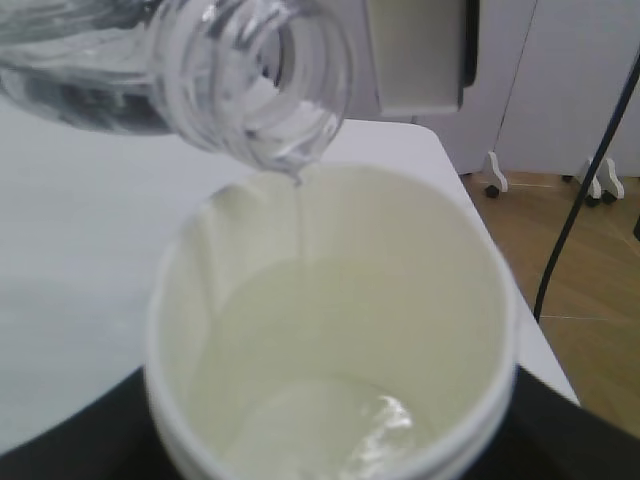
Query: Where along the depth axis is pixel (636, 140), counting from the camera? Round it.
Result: Around 178 centimeters
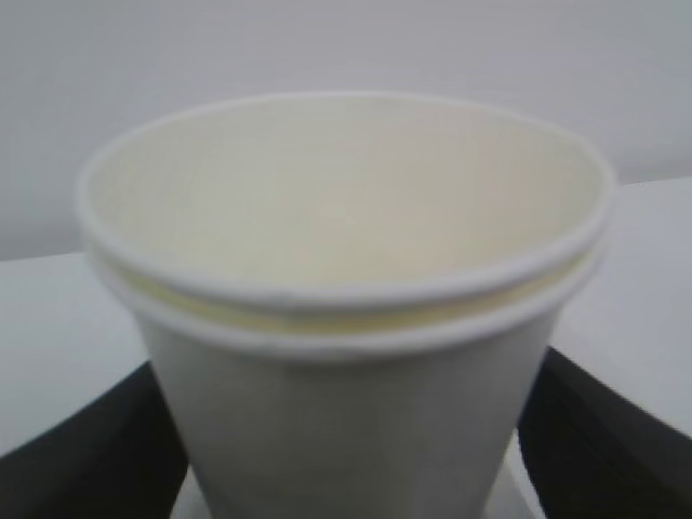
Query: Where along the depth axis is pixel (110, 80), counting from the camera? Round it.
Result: Around 19 centimeters
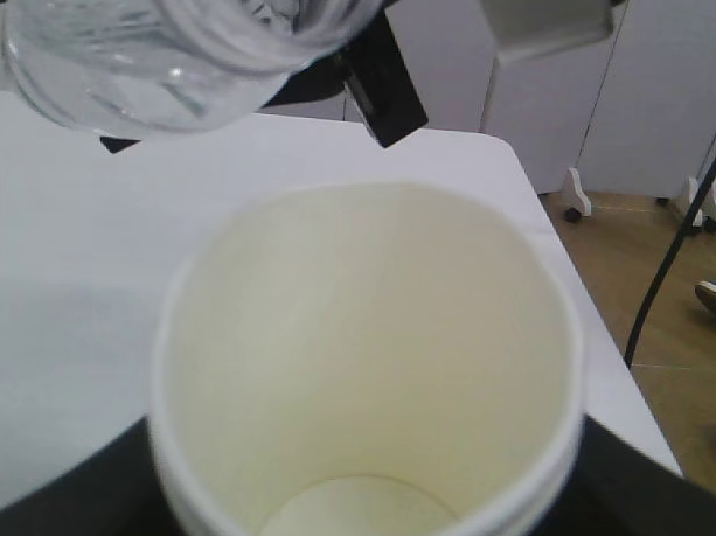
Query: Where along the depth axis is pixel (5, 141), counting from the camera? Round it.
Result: Around 40 centimeters
